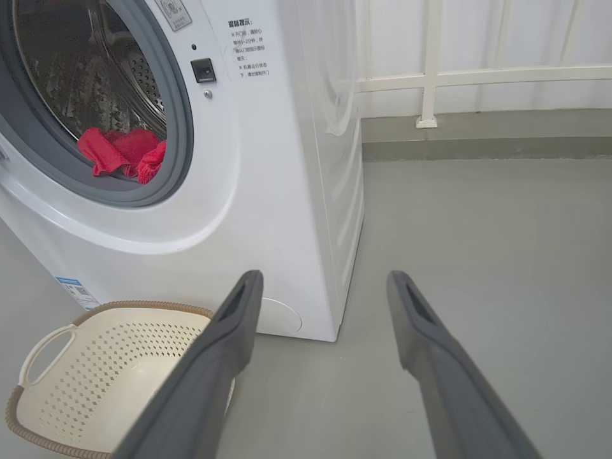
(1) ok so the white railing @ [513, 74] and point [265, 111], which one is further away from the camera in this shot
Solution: the white railing @ [513, 74]
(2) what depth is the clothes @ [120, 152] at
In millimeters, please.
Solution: roughly 490 millimeters
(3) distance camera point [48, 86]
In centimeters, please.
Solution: roughly 47 centimeters
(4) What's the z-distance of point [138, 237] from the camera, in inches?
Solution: roughly 19 inches
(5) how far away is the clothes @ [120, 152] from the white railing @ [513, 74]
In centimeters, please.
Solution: roughly 108 centimeters
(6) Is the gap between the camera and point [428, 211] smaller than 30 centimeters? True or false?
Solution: false
